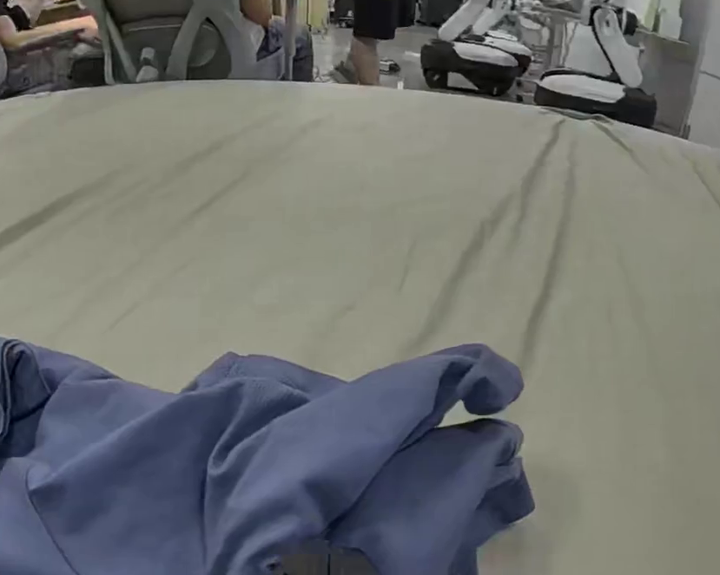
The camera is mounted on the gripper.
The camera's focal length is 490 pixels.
<question>Which lies at the greater depth: the spot at (x=100, y=139) or the spot at (x=61, y=356)?</question>
<answer>the spot at (x=100, y=139)</answer>
<question>which one is more distant the spot at (x=423, y=153) or the spot at (x=128, y=509)</question>
<answer>the spot at (x=423, y=153)</answer>
<question>Is the distance from the camera to the spot at (x=158, y=574) greater than the distance to the spot at (x=264, y=45)? (yes/no)</question>
<answer>no</answer>
<question>Give the depth of the spot at (x=464, y=61) relative to the camera.</question>
<answer>about 3.238 meters</answer>
<question>How far apart are the spot at (x=264, y=45) and the spot at (x=464, y=61) in real space, point to point?</question>
<answer>about 2.329 meters</answer>
